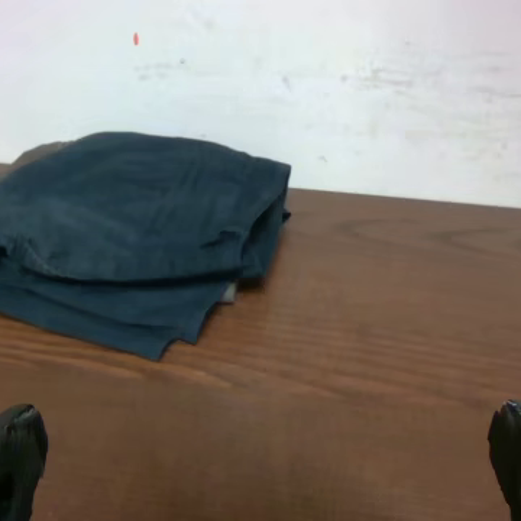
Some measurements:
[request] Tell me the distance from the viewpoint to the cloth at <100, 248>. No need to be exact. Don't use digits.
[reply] thirty-six centimetres
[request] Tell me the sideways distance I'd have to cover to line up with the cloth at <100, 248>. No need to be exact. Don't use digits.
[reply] left thirteen centimetres
